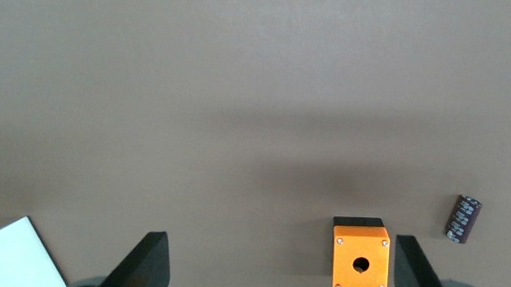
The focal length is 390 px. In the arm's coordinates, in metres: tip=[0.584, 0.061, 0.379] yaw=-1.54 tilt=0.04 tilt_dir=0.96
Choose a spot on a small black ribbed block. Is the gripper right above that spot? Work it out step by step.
Small black ribbed block: at (463, 218)
Going straight down, the gripper lands at: (308, 120)
Gap right in the picture: about 0.214 m
Gap up in the picture: about -0.137 m
Picture right, in the arm's axes = (cos(yaw), sin(yaw)) = (cos(-1.54), sin(-1.54)) = (0.031, -1.000)
Picture up, in the arm's axes = (-sin(yaw), cos(yaw)) = (1.000, 0.031)
Move = gap right * picture right + gap up * picture up = 0.214 * (0.031, -1.000) + (-0.137) * (1.000, 0.031) = (-0.130, -0.218) m
New position = tip + move = (0.584, 0.061) + (-0.130, -0.218) = (0.454, -0.157) m
Length of the move = sqrt((-0.130)^2 + (-0.218)^2) = 0.254 m
Lined up (within 0.02 m)? 0.254 >= 0.02, so no
